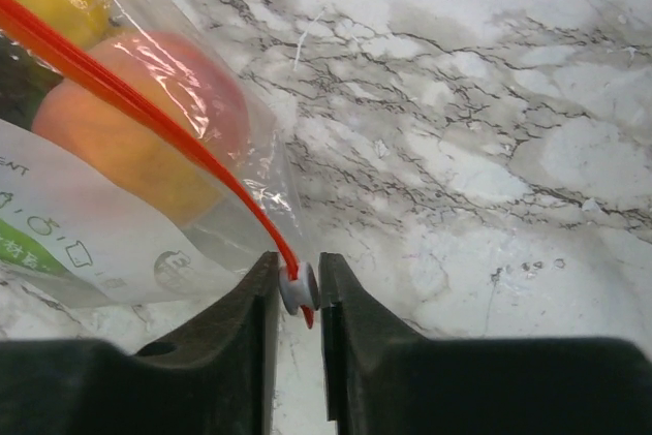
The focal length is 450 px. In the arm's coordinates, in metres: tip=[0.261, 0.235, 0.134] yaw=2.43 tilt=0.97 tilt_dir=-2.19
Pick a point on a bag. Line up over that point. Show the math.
Bag: at (80, 142)
Spot straight below the gripper: (335, 254)
Error right in the image ≈ -0.067 m
Error up in the image ≈ 0.038 m
Image right, in the arm's axes = (cos(yaw), sin(yaw)) = (cos(2.43), sin(2.43)) = (-0.757, 0.653)
Image up, in the arm's axes = (-sin(yaw), cos(yaw)) = (-0.653, -0.757)
Move = error right * image right + error up * image up = -0.067 * (-0.757, 0.653) + 0.038 * (-0.653, -0.757) = (0.026, -0.073) m
Goal = tip + move = (0.261, 0.235) + (0.026, -0.073) = (0.287, 0.162) m
Length of the move = sqrt(0.026^2 + (-0.073)^2) = 0.077 m
Lined up to begin with (within 0.02 m)? 0.077 >= 0.02, so no
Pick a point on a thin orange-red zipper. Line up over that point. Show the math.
Thin orange-red zipper: at (128, 97)
Spot straight below the gripper: (335, 254)
Error right in the image ≈ -0.049 m
Error up in the image ≈ 0.050 m
Image right, in the arm's axes = (cos(yaw), sin(yaw)) = (cos(2.43), sin(2.43)) = (-0.757, 0.653)
Image up, in the arm's axes = (-sin(yaw), cos(yaw)) = (-0.653, -0.757)
Move = error right * image right + error up * image up = -0.049 * (-0.757, 0.653) + 0.050 * (-0.653, -0.757) = (0.004, -0.070) m
Goal = tip + move = (0.261, 0.235) + (0.004, -0.070) = (0.265, 0.165) m
Length of the move = sqrt(0.004^2 + (-0.070)^2) = 0.070 m
Lined up to begin with (within 0.02 m)? 0.070 >= 0.02, so no
